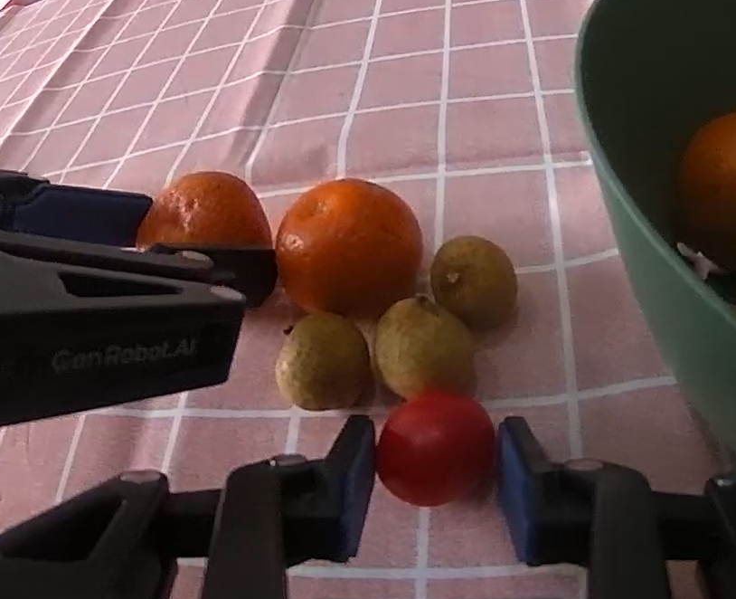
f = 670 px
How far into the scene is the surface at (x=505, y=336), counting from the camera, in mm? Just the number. 187
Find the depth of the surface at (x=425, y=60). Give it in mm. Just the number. 289
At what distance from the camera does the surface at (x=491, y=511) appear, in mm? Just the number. 156
